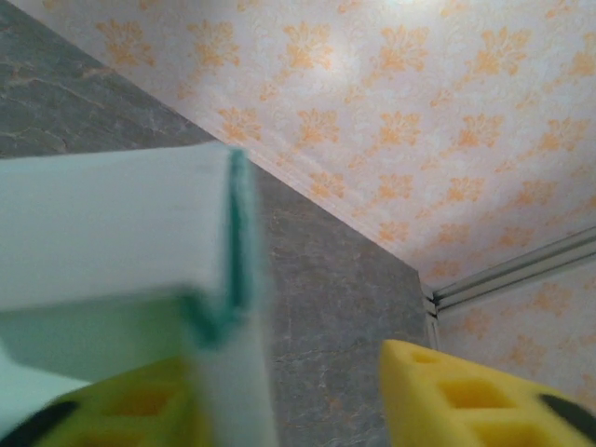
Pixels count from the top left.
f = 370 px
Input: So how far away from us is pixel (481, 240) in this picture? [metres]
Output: 0.57
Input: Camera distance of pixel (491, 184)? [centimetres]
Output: 49
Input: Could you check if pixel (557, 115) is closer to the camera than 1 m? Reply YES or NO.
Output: YES.
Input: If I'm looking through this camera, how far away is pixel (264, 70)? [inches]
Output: 15
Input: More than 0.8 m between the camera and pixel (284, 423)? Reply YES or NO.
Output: NO.
